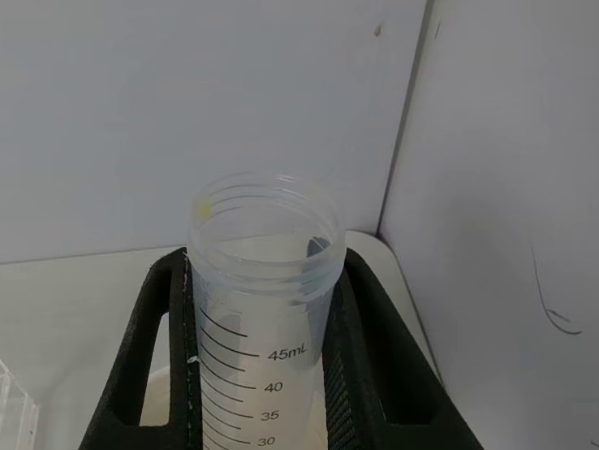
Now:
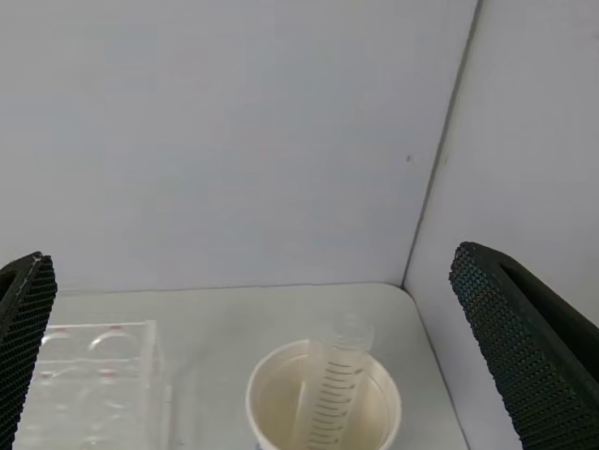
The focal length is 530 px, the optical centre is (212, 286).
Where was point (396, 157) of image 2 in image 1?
[354, 27]
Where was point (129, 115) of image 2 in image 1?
out of view
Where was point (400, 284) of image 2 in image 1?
[375, 231]
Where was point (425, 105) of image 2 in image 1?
out of view
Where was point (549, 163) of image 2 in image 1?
out of view
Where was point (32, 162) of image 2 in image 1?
out of view
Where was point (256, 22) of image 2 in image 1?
out of view
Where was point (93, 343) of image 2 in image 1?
out of view
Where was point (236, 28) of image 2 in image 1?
out of view
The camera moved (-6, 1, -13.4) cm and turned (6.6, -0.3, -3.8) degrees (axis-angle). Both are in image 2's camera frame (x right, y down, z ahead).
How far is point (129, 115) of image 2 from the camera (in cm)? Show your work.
Match in image 1: out of view, so can't triangulate
Estimated depth ≈ 34.5 cm
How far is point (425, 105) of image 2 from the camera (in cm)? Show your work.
Match in image 1: out of view, so can't triangulate
Estimated depth ≈ 33.9 cm
